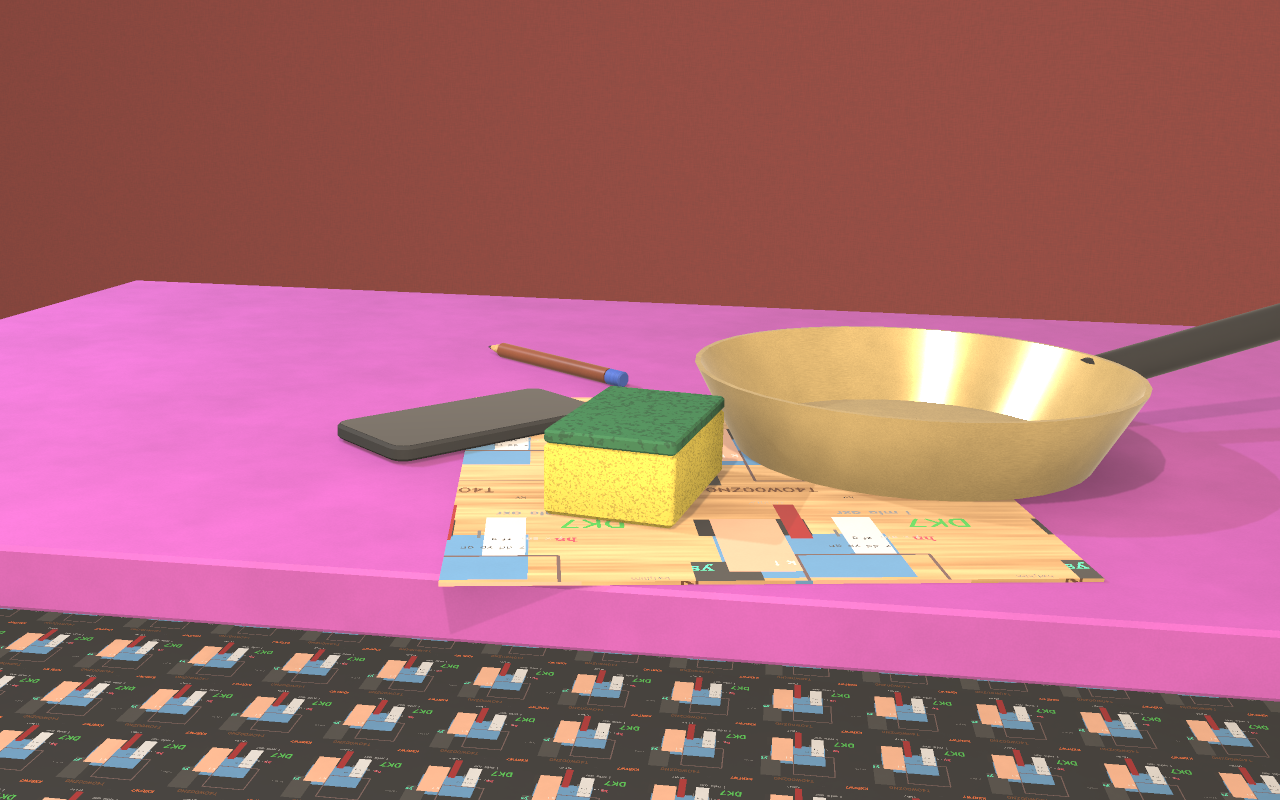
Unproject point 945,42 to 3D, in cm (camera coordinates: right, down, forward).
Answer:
(74.7, -87.4, 311.7)

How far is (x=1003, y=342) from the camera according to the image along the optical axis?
0.78m

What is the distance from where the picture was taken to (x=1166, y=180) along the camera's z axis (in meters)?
2.99

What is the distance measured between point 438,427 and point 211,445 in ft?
0.39

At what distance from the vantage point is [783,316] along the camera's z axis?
110.7 centimetres

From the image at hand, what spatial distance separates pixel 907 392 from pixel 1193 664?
1.093ft

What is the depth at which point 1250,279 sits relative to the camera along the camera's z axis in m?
2.96

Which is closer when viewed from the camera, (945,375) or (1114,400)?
(1114,400)

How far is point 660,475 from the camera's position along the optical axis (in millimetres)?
555

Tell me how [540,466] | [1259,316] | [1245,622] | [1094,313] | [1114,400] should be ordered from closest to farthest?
[1245,622]
[540,466]
[1114,400]
[1259,316]
[1094,313]

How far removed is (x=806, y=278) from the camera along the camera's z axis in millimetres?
3380

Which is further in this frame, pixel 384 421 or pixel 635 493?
pixel 384 421

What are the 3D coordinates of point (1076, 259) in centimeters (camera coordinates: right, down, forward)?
(106.3, -34.2, 310.4)

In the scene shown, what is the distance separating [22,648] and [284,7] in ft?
7.18

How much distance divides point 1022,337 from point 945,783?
118.8 cm

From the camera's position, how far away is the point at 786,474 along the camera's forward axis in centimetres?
64.3

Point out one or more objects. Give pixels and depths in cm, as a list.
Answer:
- phone (457, 424): 69.3 cm
- sponge (633, 456): 55.7 cm

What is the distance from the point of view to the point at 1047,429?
23.02 inches
